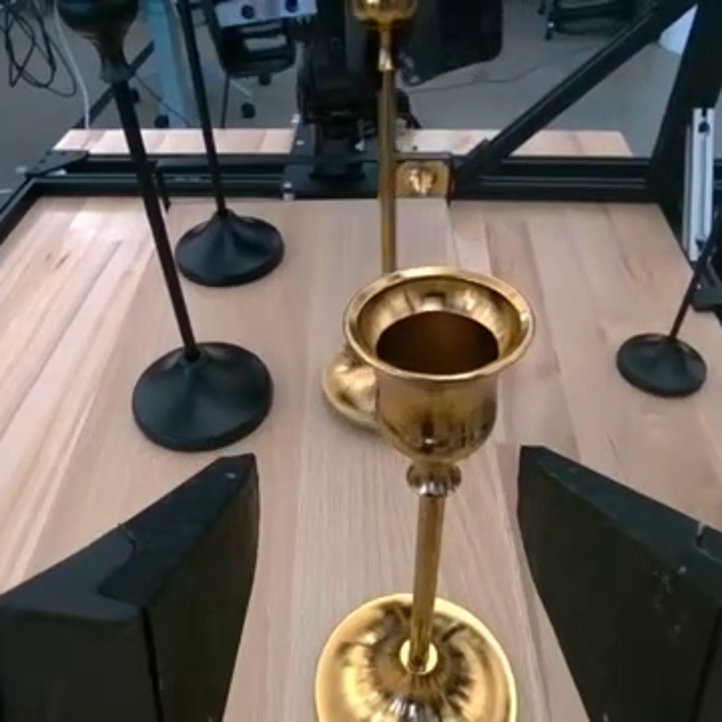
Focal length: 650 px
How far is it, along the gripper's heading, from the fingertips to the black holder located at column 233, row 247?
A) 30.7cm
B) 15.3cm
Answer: A) 30.7cm
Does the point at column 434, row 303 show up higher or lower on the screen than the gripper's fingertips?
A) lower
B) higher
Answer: B) higher
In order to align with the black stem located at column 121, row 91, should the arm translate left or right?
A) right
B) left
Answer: B) left
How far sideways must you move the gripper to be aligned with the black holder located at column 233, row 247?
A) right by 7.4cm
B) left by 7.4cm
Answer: B) left by 7.4cm
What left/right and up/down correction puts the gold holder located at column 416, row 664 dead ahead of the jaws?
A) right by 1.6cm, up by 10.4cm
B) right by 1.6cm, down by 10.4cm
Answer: B) right by 1.6cm, down by 10.4cm
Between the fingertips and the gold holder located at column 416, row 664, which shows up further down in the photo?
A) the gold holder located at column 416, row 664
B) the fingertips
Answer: A) the gold holder located at column 416, row 664
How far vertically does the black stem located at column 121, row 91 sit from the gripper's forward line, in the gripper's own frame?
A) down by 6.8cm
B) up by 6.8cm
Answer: B) up by 6.8cm
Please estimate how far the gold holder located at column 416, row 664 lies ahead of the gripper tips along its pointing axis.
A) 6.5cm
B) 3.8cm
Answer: A) 6.5cm
